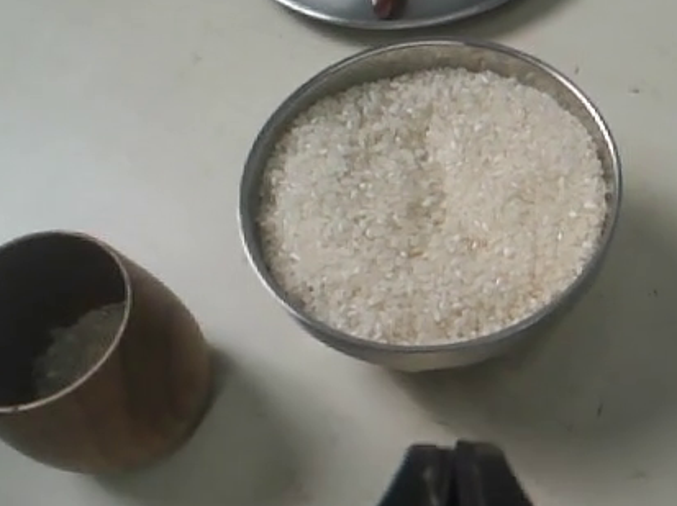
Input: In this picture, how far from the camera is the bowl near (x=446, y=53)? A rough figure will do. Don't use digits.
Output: thirty-three centimetres
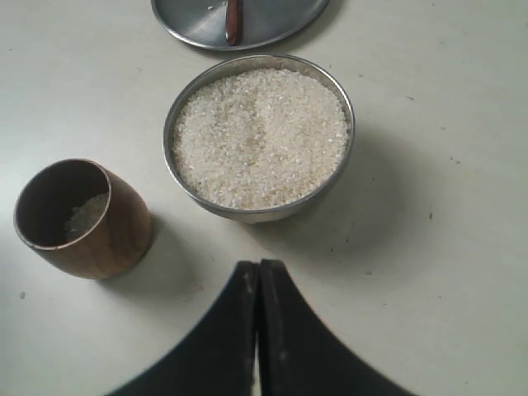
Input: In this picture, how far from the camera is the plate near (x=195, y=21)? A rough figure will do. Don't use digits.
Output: forty-three centimetres
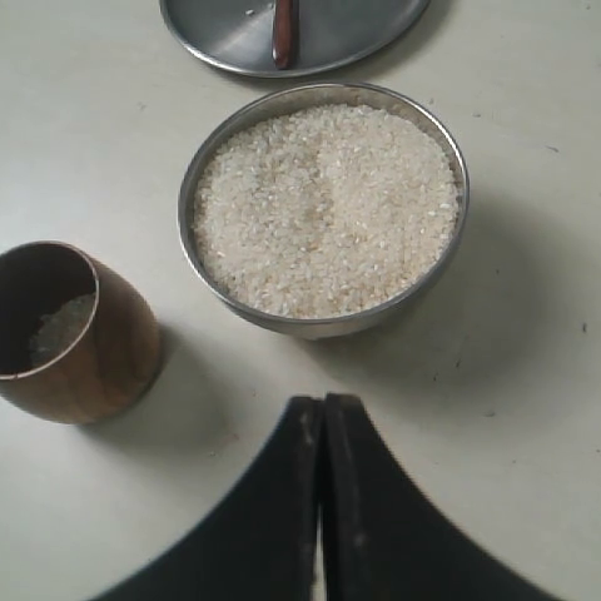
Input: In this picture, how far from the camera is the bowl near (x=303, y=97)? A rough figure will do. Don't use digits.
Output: thirty-three centimetres
